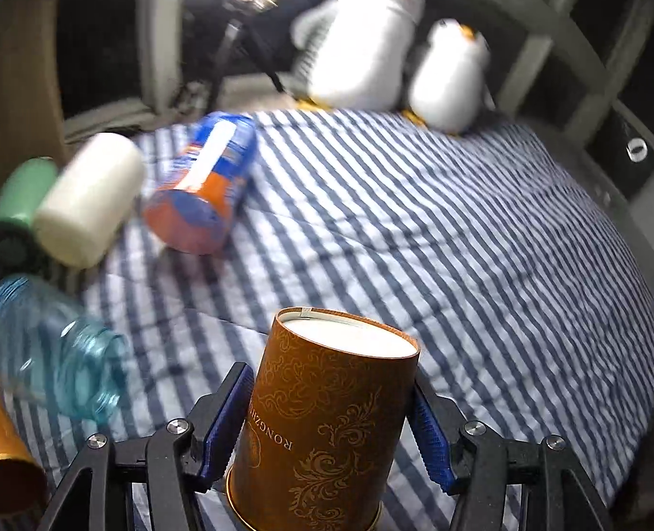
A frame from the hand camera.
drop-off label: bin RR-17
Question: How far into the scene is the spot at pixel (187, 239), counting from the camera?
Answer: ~7.9 in

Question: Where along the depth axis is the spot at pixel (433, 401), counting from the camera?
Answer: ~3.3 in

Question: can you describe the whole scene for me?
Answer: a black gripper with blue pads is around a patterned paper cup above a blue and white checked cloth. a can, a clear blue jar and a few other containers lie along the left side. two white penguin-like toys sit at the back.

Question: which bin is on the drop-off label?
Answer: bin RR-17

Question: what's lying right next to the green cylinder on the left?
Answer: a cream-white cylinder is lying right next to it.

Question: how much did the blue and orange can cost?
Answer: can't tell from the photo.

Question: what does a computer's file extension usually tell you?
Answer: it usually tells you what type of file it is, so the computer knows which program to open it with.

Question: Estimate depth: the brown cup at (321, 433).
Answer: ~2.9 in

